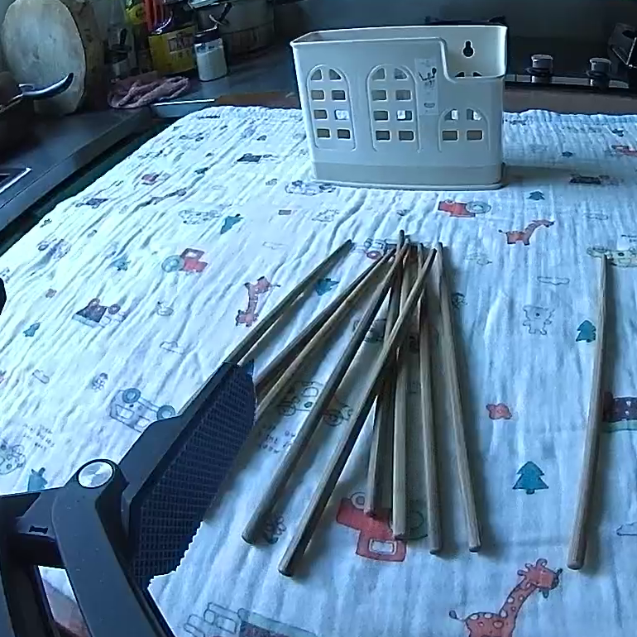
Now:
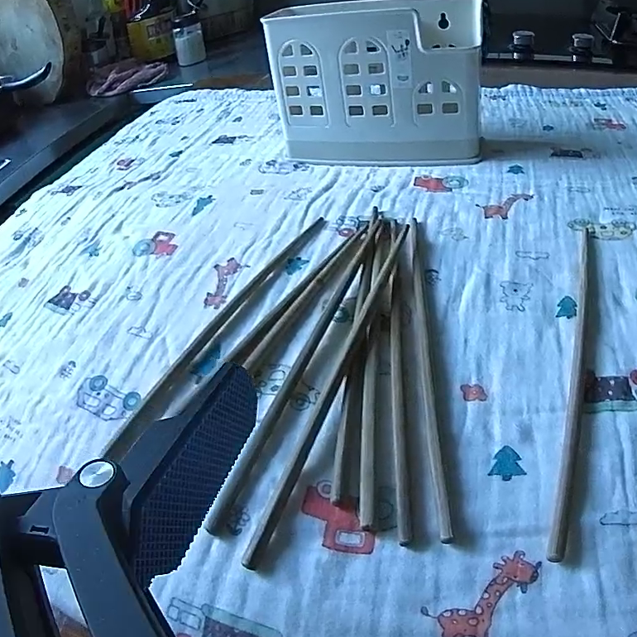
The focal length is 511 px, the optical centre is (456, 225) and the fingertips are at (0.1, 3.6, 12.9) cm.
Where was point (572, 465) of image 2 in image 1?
[591, 480]
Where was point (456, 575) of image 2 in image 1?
[482, 581]
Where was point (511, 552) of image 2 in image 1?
[534, 560]
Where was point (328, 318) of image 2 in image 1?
[359, 339]
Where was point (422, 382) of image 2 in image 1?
[450, 401]
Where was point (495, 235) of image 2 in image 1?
[518, 260]
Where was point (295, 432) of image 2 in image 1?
[329, 446]
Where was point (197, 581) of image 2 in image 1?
[234, 586]
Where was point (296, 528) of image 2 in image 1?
[331, 537]
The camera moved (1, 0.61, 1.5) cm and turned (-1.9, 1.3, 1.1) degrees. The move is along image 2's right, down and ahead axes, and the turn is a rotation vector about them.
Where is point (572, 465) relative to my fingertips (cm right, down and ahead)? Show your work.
Match in image 1: (591, 480)
Lens distortion: too large to triangulate
Depth ≈ 20.1 cm
Right of the camera ≈ 5.1 cm
Down from the camera ≈ 10.5 cm
Offset = (right, down, depth) - fingertips = (5.1, 10.5, 20.1) - (0.1, 3.6, 12.9) = (5.0, 6.9, 7.2) cm
Is that point where the fingertips would close? no
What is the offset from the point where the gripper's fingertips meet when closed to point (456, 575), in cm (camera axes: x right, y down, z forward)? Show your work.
Match in image 1: (482, 581)
Lens distortion: too large to triangulate
Depth ≈ 16.5 cm
Right of the camera ≈ 0.0 cm
Down from the camera ≈ 13.6 cm
Offset = (right, down, depth) - fingertips = (0.0, 13.6, 16.5) - (0.1, 3.6, 12.9) = (-0.1, 10.0, 3.6) cm
Is that point where the fingertips would close? no
